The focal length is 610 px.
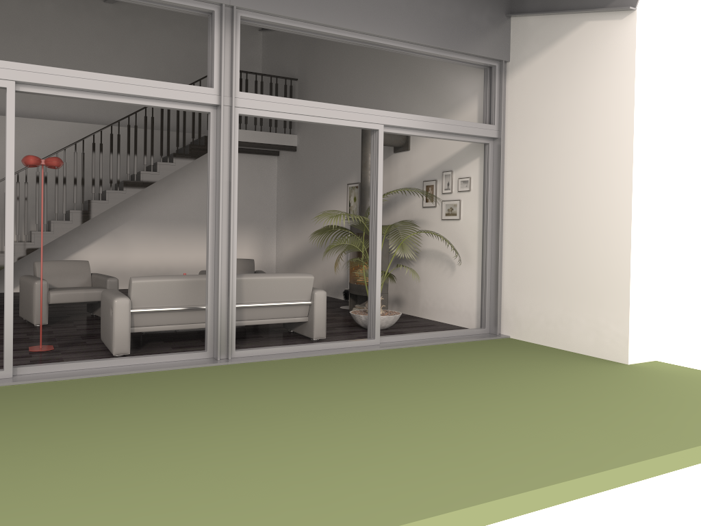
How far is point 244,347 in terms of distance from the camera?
5.92 m

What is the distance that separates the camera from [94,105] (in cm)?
1189

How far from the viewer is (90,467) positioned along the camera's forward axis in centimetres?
291

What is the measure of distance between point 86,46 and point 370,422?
1082 centimetres

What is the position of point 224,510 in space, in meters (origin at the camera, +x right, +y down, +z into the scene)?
(-0.52, 1.11, 2.49)

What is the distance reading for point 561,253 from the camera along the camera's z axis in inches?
241

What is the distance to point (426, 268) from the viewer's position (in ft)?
26.5

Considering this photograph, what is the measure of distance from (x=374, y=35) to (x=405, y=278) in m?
3.67

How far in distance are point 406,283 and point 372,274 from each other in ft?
8.12

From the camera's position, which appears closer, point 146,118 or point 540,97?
point 540,97

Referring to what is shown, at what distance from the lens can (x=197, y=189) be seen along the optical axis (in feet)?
39.1

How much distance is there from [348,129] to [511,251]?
13.9ft

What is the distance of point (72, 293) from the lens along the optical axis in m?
7.02

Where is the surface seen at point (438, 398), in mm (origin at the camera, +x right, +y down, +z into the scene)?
(613, 1106, 4229)

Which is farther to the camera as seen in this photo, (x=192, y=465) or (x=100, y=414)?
(x=100, y=414)

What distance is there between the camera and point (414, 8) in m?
6.12

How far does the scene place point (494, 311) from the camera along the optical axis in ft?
22.3

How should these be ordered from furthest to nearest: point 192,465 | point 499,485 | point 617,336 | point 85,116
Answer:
point 85,116 > point 617,336 > point 192,465 > point 499,485

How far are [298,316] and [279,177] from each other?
21.9 feet

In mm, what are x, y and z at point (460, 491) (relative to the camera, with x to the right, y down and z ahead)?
(492, 1127, 2715)

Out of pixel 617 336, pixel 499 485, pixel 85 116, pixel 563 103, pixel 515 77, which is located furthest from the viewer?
pixel 85 116

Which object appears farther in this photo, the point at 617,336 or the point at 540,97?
the point at 540,97

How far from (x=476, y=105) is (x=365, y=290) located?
9.13 ft
